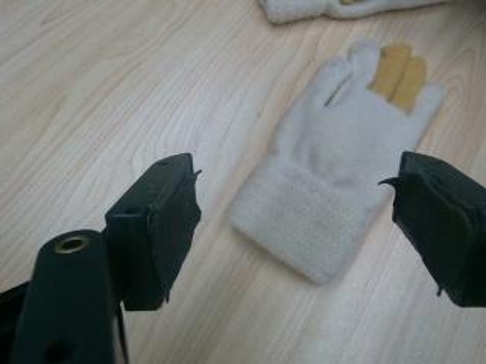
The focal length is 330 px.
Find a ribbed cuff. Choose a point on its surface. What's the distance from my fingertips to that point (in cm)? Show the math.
Where the fingertips would meet: at (289, 167), depth ≈ 10.8 cm
Ribbed cuff: at (299, 216), depth ≈ 19.5 cm
Ahead = object depth - fingertip depth = 19.5 - 10.8 = 8.7 cm
Right of the fingertips ≈ 1.0 cm
Down from the fingertips ≈ 2.5 cm
Straight-line distance = √(ahead² + right² + down²) = √(8.7² + 1.0² + 2.5²) = 9.1 cm
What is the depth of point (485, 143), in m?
0.251
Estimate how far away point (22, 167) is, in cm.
20.6
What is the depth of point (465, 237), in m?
0.073
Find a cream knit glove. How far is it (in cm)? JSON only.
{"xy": [312, 196], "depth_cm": 19.8}
